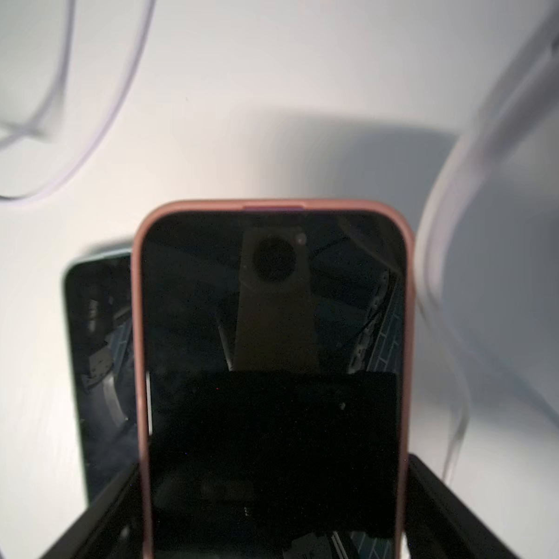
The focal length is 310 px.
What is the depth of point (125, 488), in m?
0.080
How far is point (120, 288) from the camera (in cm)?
16.0
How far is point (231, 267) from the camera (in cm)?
8.0
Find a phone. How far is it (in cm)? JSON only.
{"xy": [289, 497], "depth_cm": 8.2}
